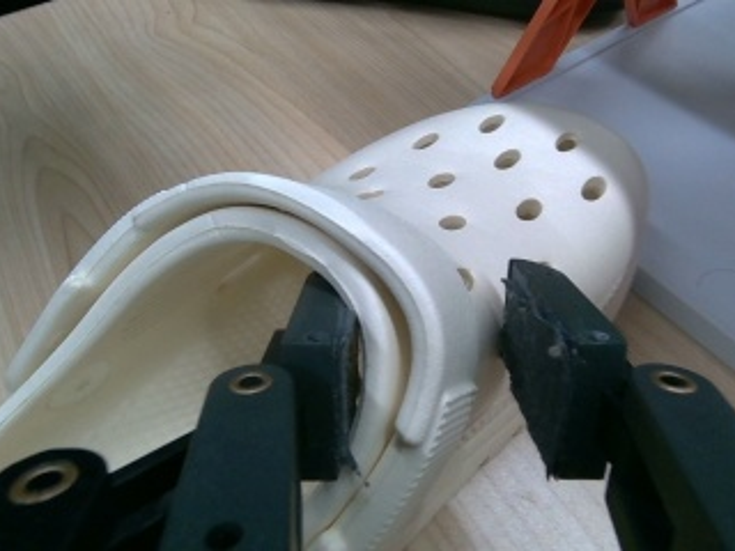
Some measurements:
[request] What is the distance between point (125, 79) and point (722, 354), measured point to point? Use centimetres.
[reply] 32.6
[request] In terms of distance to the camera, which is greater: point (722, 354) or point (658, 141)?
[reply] point (658, 141)
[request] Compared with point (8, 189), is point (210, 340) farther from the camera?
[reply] No
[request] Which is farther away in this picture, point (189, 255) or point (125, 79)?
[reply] point (125, 79)
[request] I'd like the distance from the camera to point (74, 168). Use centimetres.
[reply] 25.2
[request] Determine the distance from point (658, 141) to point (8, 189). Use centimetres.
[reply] 31.0
